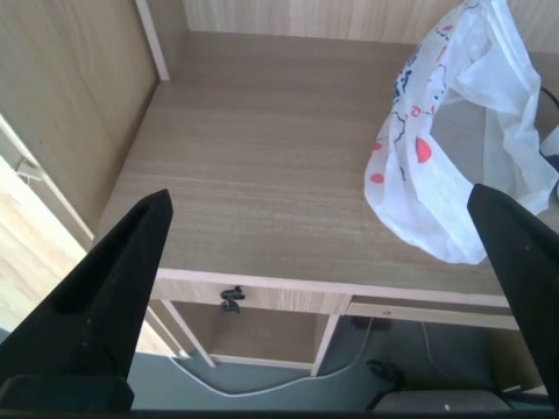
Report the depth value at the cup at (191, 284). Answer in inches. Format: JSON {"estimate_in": null}
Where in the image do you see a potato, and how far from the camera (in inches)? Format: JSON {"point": null, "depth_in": null}
How far back from the lens is the point at (108, 143), in inches? Format: JSON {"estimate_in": 19.7}
What distance separates the bag at (452, 134) from the camera, in inches? Format: JSON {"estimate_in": 21.6}
does the camera sit more than 8.9 inches from the point at (284, 241)
Format: JSON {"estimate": true}
